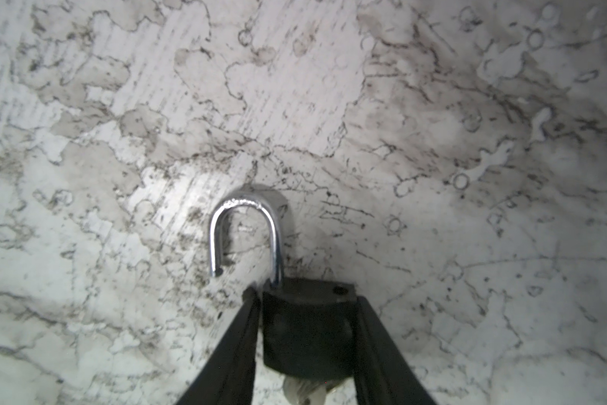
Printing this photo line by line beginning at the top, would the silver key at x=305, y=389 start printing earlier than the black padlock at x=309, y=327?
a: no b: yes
a: no
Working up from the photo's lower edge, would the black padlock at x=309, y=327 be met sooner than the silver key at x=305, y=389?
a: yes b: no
b: no
